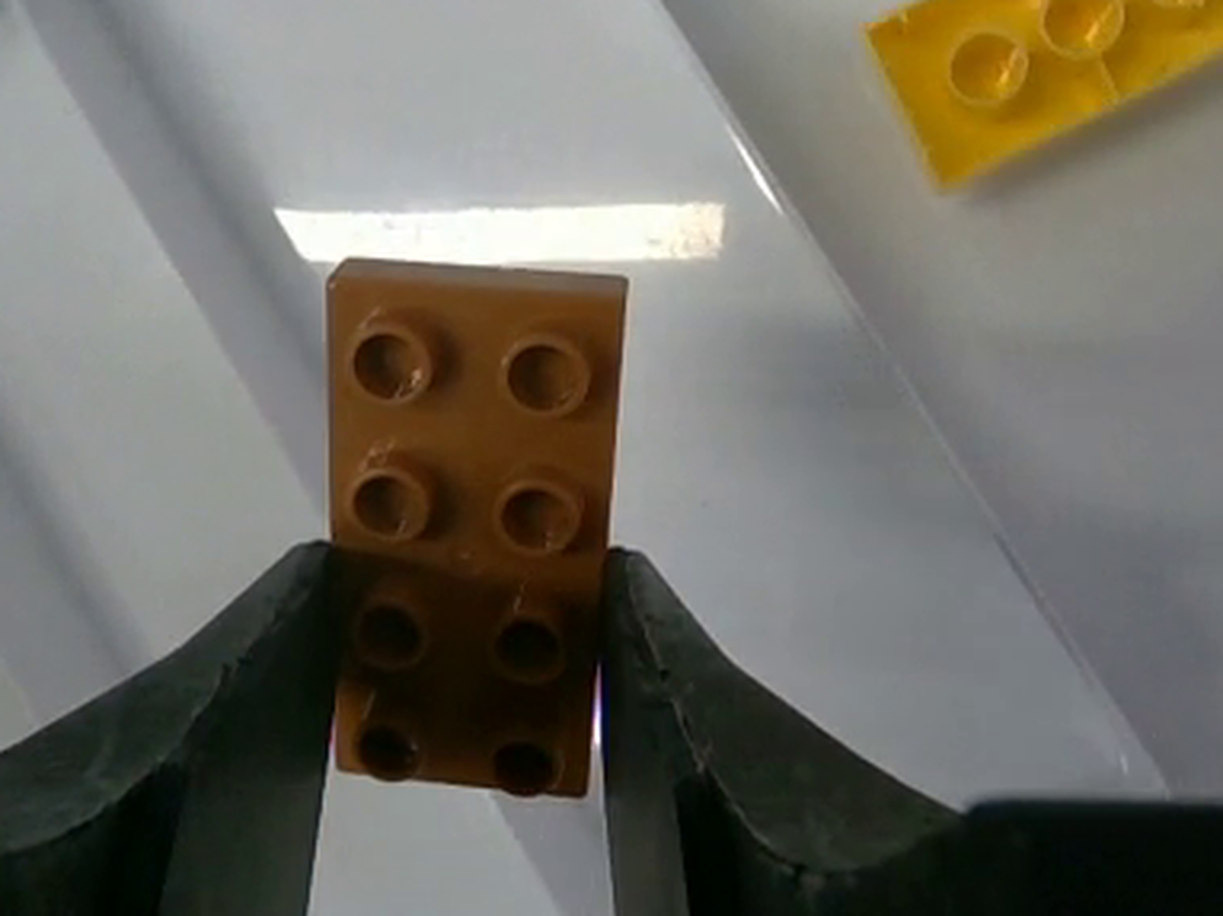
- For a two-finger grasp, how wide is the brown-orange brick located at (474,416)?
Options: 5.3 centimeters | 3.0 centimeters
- 3.0 centimeters
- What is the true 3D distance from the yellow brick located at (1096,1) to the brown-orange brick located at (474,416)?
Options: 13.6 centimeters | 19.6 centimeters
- 13.6 centimeters
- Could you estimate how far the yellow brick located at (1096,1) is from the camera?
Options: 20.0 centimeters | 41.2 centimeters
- 20.0 centimeters
